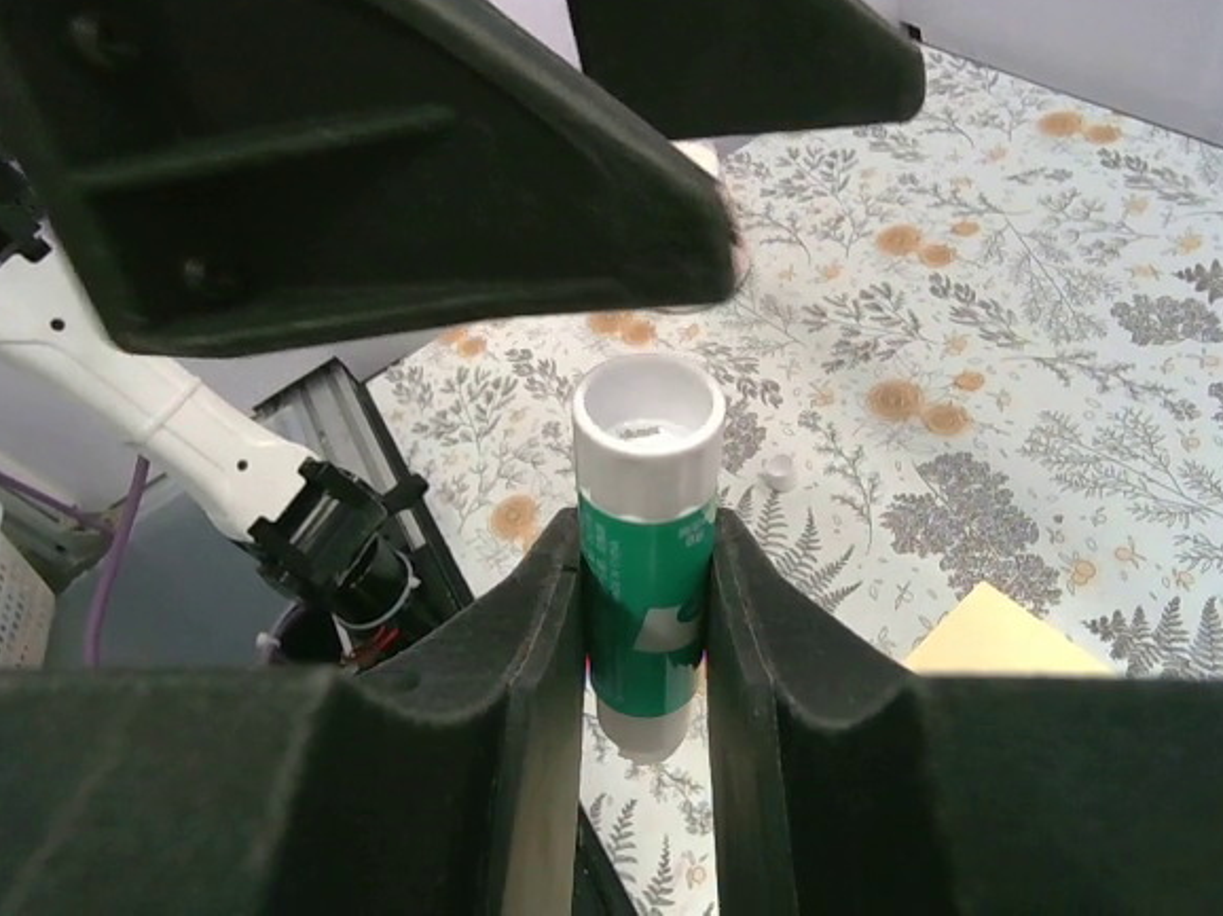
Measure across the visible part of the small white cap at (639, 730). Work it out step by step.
Real size: about 1.4 cm
Endpoints: (603, 730), (683, 732)
Size in pixels = sqrt((683 - 603)^2 + (732 - 730)^2) = 80 px
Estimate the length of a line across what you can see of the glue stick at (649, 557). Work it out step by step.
Real size: about 1.8 cm
Endpoints: (585, 557), (709, 557)
Size in pixels = 709 - 585 = 124 px
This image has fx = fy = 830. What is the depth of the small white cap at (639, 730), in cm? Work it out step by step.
Distance = focal length * real size / size in pixels = 830 * 1.4 / 80 = 14.5 cm
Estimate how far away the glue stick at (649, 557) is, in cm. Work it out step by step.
Distance = focal length * real size / size in pixels = 830 * 1.8 / 124 = 12.0 cm
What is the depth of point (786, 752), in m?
0.060
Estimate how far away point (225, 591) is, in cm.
69.3
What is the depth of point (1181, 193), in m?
0.664
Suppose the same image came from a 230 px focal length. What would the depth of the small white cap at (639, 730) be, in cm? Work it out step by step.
Distance = focal length * real size / size in pixels = 230 * 1.4 / 80 = 4.0 cm
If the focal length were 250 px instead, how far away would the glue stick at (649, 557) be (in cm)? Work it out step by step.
Distance = focal length * real size / size in pixels = 250 * 1.8 / 124 = 3.6 cm
